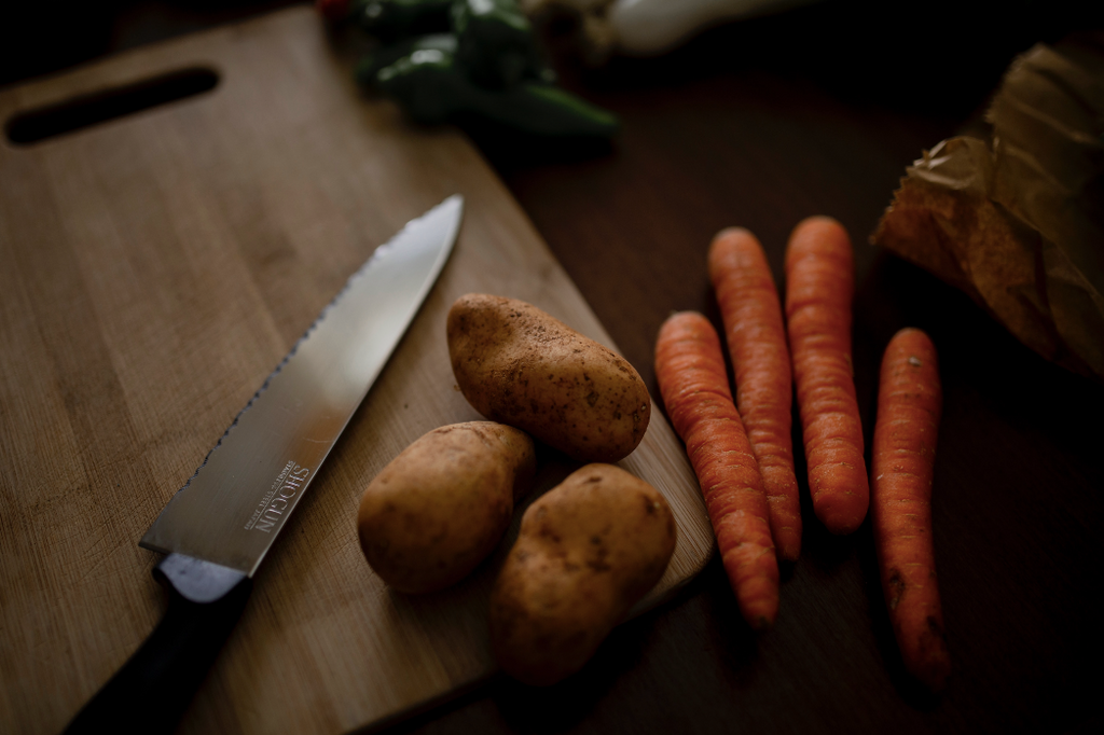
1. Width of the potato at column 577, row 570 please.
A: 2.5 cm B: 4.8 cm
B
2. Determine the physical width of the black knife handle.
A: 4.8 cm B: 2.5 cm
B
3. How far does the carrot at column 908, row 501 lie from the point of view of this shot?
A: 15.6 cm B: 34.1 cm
B
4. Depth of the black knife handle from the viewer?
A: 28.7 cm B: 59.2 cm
A
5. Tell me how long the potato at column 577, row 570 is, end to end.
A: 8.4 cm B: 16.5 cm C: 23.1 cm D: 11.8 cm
A
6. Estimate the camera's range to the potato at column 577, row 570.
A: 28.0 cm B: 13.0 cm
A
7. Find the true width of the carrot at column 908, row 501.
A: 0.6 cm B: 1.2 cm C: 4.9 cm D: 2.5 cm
D
